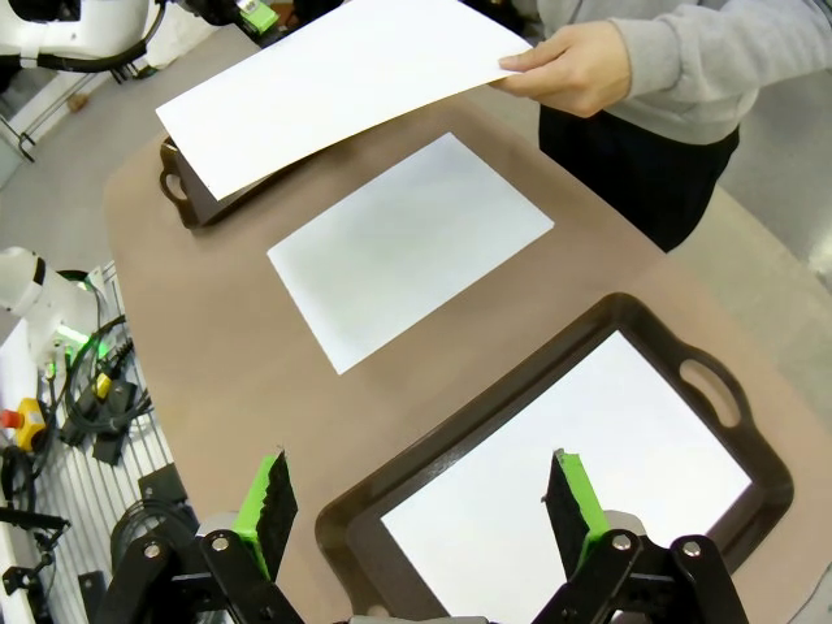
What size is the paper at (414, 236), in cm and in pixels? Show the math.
True size ≈ 29.5 cm
Endpoints: (302, 313), (501, 178)
Apparent size = √((501 − 302)² + (313 − 178)²) = 240 px
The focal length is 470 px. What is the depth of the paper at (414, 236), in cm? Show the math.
Distance = focal length × true size ÷ apparent size = 470 × 29.5 ÷ 240 = 57.8 cm
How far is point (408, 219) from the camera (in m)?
0.564
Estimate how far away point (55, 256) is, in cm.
209.6
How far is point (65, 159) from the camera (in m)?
2.571
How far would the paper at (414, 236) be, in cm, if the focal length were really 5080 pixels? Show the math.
Distance = focal length × true size ÷ apparent size = 5080 × 29.5 ÷ 240 = 624.4 cm
